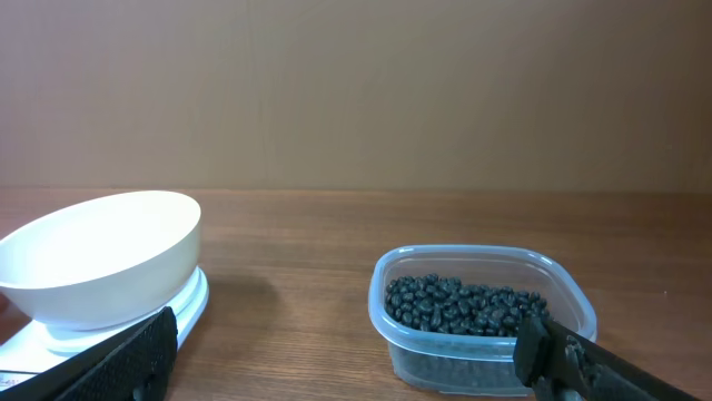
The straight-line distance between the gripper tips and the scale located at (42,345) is 14.1 inches.
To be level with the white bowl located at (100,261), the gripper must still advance 9.4 inches.
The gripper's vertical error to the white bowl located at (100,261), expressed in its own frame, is 5.6 inches down.
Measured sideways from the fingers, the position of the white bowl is 10.4 inches to the left.
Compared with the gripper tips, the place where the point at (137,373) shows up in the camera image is lower.
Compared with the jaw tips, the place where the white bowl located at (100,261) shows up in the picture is higher.
